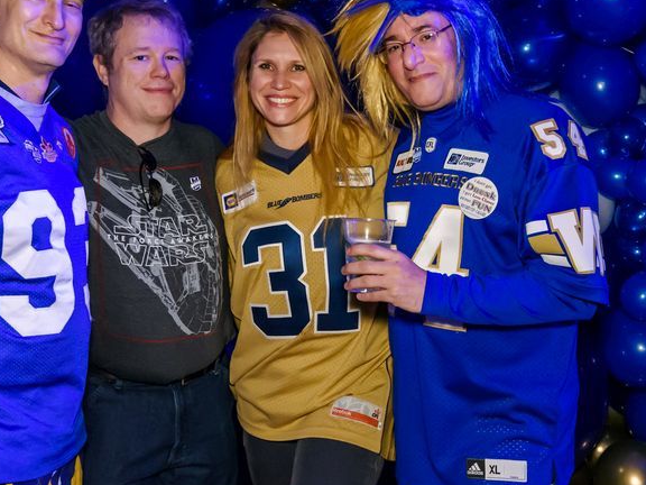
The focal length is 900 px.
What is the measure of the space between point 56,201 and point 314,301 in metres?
0.67

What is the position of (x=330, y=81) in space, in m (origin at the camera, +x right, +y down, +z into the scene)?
(0.02, -0.41, 2.32)

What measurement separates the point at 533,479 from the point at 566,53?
1508 mm

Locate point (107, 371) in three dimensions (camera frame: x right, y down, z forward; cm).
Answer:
(-54, 32, 223)

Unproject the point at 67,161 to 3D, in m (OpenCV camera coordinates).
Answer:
(-0.54, -0.17, 1.91)

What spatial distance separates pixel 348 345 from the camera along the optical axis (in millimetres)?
2155

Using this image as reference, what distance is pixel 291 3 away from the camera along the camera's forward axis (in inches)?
142

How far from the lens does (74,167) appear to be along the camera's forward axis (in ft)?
6.36

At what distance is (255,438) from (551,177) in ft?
3.11

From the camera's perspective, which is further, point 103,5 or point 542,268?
point 103,5

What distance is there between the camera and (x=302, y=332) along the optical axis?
216 cm

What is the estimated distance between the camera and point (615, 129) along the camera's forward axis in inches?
109

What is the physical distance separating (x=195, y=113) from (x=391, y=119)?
1.03 m

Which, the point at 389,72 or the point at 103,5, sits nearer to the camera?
the point at 389,72

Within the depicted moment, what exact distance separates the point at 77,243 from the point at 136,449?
636mm

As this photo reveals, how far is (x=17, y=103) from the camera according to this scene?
5.94 ft

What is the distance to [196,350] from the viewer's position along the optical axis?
225cm

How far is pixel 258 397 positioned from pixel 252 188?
20.8 inches

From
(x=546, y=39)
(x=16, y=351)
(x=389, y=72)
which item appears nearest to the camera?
(x=16, y=351)

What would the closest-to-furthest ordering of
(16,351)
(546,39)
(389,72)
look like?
(16,351) → (389,72) → (546,39)

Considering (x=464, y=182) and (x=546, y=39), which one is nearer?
(x=464, y=182)

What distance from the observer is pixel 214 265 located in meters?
2.31

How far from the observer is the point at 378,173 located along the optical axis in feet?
7.36
